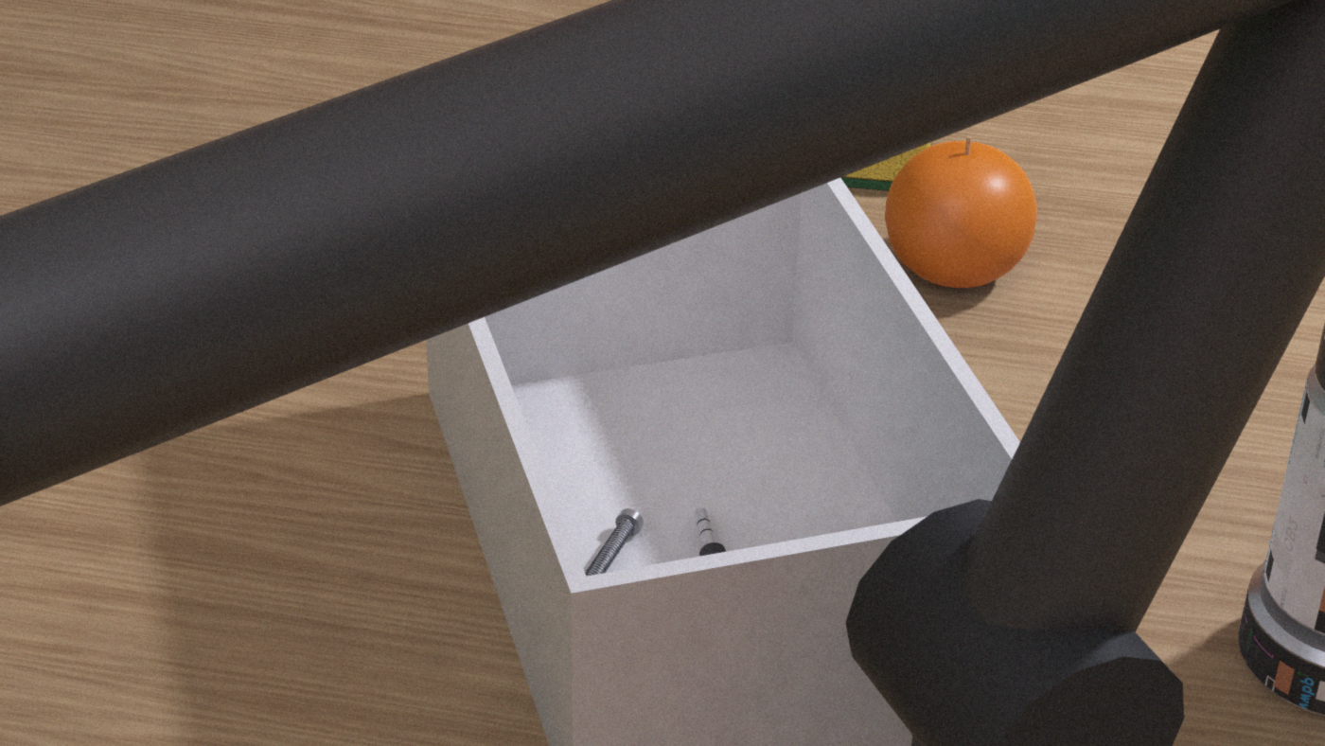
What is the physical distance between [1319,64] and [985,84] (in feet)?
0.424

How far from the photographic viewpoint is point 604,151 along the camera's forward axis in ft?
1.763

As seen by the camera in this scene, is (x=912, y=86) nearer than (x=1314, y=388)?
Yes

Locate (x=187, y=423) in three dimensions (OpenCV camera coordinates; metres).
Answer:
(-0.111, 0.012, 0.526)

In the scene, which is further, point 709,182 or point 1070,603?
point 1070,603

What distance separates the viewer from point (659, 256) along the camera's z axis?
1125mm

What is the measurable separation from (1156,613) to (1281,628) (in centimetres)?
7.1

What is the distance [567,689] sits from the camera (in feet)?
2.886

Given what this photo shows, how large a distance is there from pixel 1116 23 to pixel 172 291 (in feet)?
0.831

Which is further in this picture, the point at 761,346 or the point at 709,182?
the point at 761,346

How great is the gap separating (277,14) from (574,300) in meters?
0.459

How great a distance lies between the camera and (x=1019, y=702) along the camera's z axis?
2.368ft

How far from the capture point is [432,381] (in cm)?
112.6

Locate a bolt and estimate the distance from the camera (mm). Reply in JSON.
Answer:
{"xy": [616, 541], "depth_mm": 1032}

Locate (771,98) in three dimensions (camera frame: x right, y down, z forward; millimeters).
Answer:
(27, -67, 551)

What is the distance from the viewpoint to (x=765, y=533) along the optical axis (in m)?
1.053

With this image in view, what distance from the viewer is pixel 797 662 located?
2.937ft

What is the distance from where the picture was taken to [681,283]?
1.139 metres
